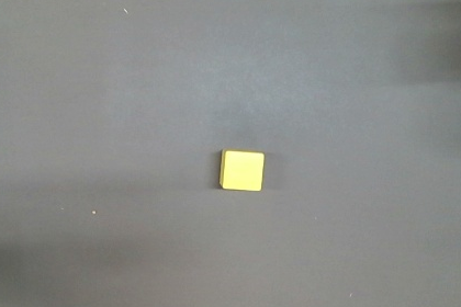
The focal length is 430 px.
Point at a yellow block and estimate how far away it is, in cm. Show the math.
Pixel: (240, 167)
Endpoints: (220, 168), (262, 172)
Apparent size = √((262 − 220)² + (172 − 168)²) = 42 px
True size ≈ 5.3 cm
Depth = focal length × true size ÷ apparent size = 430 × 5.3 ÷ 42 = 54.3 cm
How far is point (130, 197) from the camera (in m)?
0.596
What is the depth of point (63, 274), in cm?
61.3
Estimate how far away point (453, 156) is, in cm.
58.2
